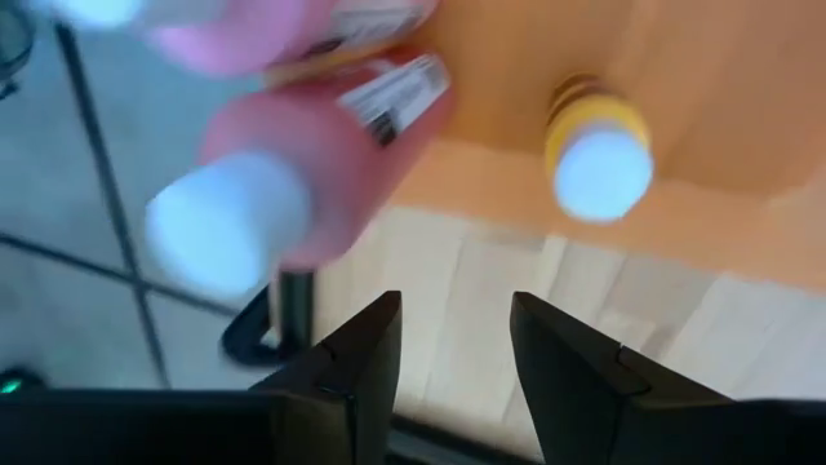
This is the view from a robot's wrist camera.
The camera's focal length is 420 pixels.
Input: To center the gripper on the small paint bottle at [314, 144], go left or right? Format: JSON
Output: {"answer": "left"}
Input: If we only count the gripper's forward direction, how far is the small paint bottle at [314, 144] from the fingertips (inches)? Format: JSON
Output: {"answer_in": 0.3}
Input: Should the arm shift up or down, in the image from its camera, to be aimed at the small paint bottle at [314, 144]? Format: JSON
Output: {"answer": "up"}
